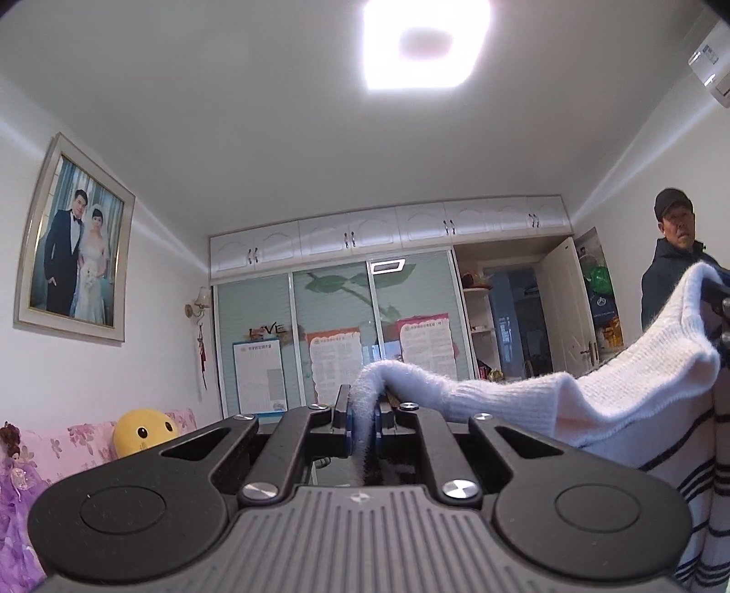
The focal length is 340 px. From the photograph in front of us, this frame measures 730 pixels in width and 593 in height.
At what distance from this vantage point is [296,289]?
2.710 meters

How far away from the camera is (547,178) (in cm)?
250.1

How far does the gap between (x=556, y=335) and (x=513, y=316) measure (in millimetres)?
536

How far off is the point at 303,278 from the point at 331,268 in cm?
24.4

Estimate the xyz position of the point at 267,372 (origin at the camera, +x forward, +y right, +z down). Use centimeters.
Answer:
(257.6, -72.5, 48.7)

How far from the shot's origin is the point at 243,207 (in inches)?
97.25

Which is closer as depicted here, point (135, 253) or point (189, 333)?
point (135, 253)

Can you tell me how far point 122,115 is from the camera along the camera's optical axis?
1265 mm

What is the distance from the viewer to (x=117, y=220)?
1.483 metres

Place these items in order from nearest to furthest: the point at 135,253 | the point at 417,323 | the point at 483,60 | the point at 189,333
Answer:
the point at 483,60, the point at 135,253, the point at 189,333, the point at 417,323

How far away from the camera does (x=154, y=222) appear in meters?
1.919

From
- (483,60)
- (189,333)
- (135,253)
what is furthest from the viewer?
(189,333)

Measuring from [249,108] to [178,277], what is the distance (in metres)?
1.274

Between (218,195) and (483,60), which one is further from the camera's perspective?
(218,195)

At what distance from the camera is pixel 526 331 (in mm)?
3405

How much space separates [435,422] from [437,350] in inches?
100.29

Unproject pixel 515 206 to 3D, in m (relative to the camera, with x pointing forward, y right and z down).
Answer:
(2.756, 1.413, -0.943)

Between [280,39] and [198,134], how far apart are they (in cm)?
76.4

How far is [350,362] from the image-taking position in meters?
2.585

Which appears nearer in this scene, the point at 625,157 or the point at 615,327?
the point at 625,157

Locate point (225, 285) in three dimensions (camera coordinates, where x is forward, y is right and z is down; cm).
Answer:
(271.7, -114.0, -21.2)

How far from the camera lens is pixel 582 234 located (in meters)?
2.569

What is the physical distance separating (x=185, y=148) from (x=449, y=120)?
1.638 metres
